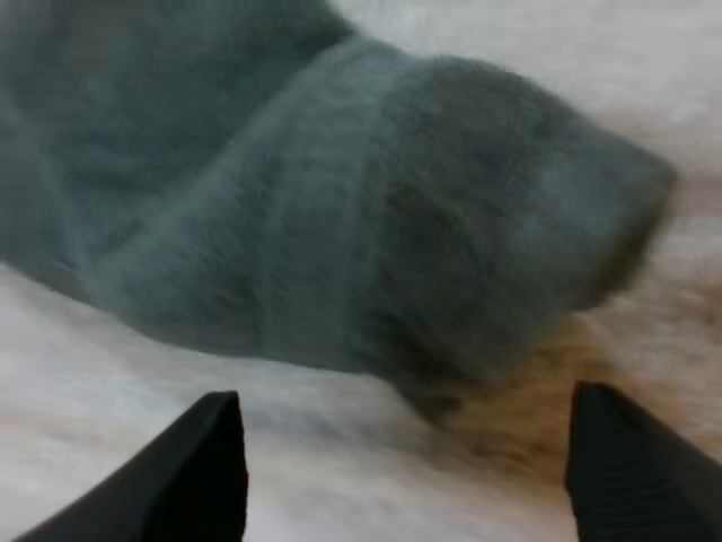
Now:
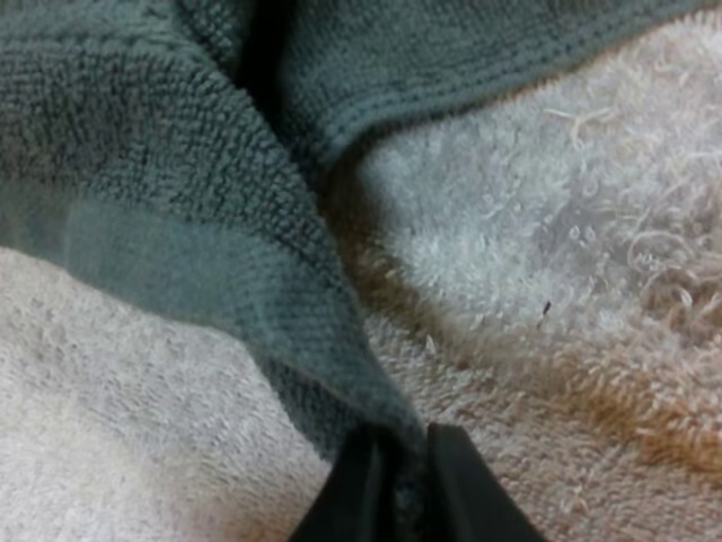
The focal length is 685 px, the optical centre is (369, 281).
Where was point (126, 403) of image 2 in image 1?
out of view
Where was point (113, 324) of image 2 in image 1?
out of view
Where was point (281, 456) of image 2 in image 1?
out of view
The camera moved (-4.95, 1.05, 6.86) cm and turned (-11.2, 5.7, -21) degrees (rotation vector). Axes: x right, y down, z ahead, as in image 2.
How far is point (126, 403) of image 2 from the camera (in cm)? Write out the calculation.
In image 1: out of view, so can't triangulate
Depth ≈ 18.5 cm
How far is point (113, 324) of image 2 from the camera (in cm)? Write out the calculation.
In image 1: out of view, so can't triangulate
Depth ≈ 18.6 cm
